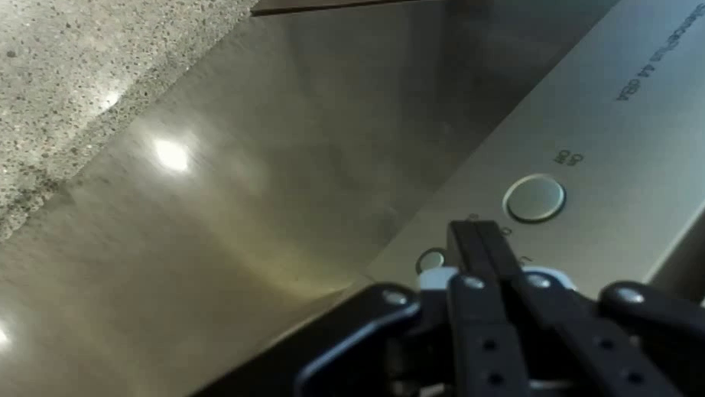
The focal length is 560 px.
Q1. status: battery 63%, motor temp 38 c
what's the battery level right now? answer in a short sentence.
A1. the battery is at 63%.

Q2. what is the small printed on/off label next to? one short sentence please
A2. it's next to a round button on the silver panel.

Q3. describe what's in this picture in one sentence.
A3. a black gripper is over a silver control panel with round buttons, beside a shiny metal surface and a speckled grey surface in the corner.

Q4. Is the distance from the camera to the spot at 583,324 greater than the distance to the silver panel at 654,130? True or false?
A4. false

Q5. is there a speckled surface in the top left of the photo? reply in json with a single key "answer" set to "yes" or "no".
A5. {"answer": "yes"}

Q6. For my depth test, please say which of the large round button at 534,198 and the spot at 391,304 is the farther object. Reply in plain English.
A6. The more distant is the large round button at 534,198.

